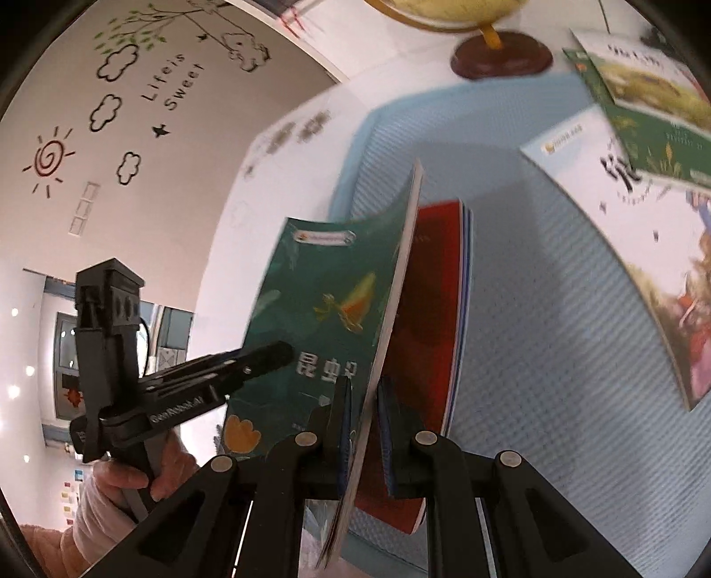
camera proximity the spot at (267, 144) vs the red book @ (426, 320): The red book @ (426, 320)
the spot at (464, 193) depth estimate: 18.8 centimeters
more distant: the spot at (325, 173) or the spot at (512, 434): The spot at (325, 173)
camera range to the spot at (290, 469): 6.4 centimeters
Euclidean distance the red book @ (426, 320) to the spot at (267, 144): 56.4 centimeters
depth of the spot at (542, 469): 11.7 centimeters
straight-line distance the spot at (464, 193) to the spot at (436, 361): 13.1 centimeters
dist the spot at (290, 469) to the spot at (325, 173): 34.2 centimeters
